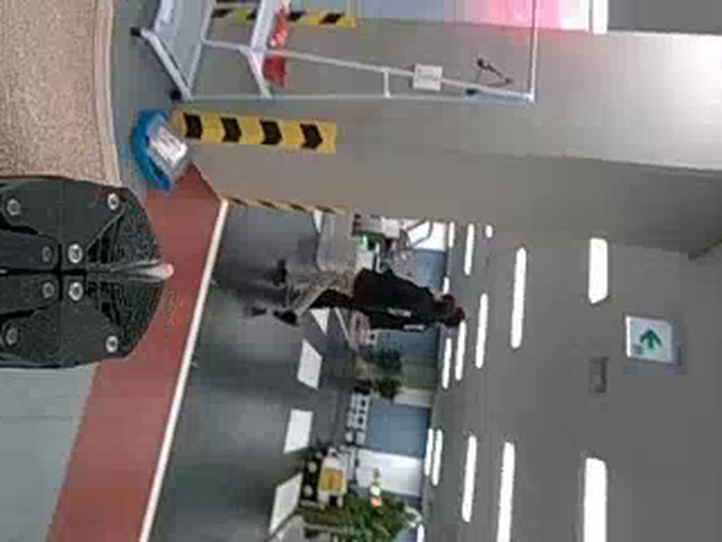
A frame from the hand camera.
Input: please estimate depth for pixel (718, 114)
Output: Roughly 6.8 ft
Input: depth check: pixel (64, 380) vs pixel (709, 73), which is farther
Output: Pixel (709, 73)
Input: From this vantage point, how far off is pixel (432, 342)?
Output: Roughly 46.4 ft
Input: Determine whether pixel (619, 217) or pixel (208, 407) is closer to the camera.
Output: Pixel (619, 217)
Input: Work out how far pixel (709, 73) is from pixel (64, 380).
Output: Roughly 9.4 ft
Input: Say how far pixel (619, 217) is from pixel (558, 405).
Output: Roughly 8.3 ft
